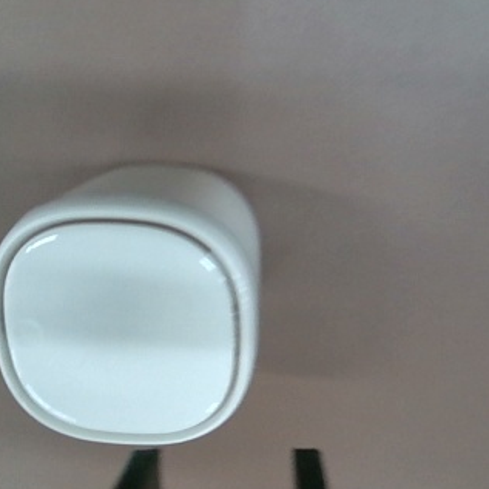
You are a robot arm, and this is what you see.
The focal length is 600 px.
Can I get the width of the lid located at (x=118, y=344), in inches? Reply in plain English.
Measured across, the lid located at (x=118, y=344) comes to 4.6 in.
camera to the lid located at (x=118, y=344) distance pls
Measure in inches. Reply in plain English.
The range from the camera to the lid located at (x=118, y=344) is 11.4 in.
